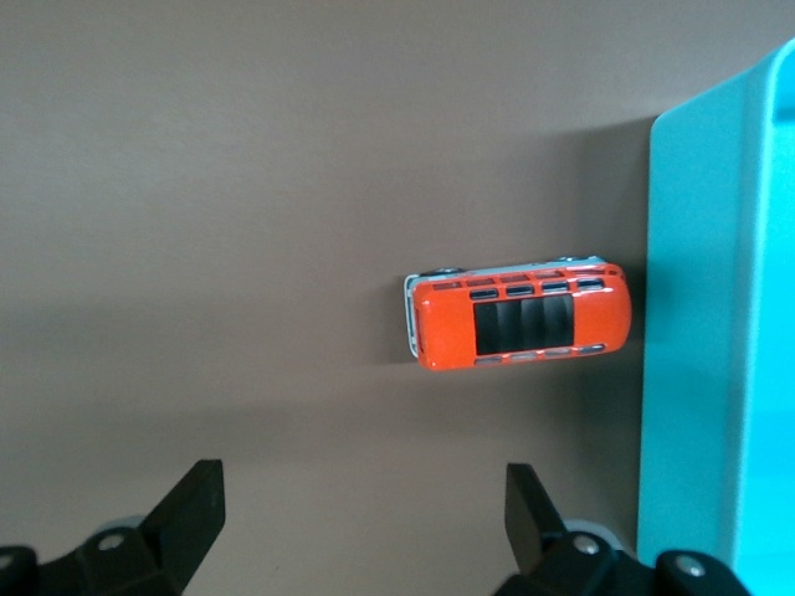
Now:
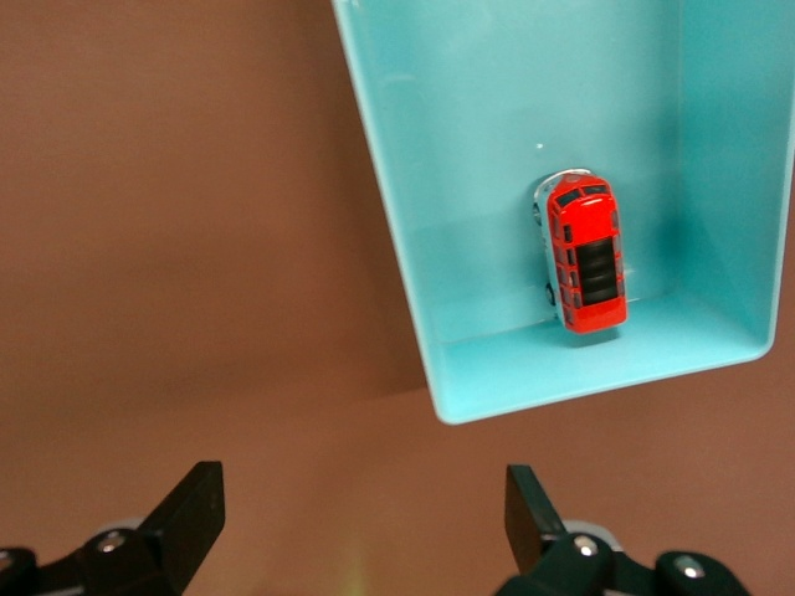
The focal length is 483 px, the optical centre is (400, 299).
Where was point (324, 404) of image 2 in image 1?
out of view
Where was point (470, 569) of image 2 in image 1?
out of view
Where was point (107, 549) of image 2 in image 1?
on the gripper
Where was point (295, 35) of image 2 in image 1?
[571, 179]
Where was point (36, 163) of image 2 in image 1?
[215, 268]
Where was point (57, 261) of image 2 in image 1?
[194, 389]
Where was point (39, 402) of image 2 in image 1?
hidden
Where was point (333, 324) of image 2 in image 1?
hidden
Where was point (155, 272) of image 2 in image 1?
[315, 422]
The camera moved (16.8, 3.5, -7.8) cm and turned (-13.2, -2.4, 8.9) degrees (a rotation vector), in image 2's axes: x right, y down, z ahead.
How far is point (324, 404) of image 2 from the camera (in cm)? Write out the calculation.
In image 1: out of view, so can't triangulate
Depth by eye ~ 45.5 cm
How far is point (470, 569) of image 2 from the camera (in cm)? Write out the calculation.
In image 1: out of view, so can't triangulate
Depth by eye ~ 55.8 cm
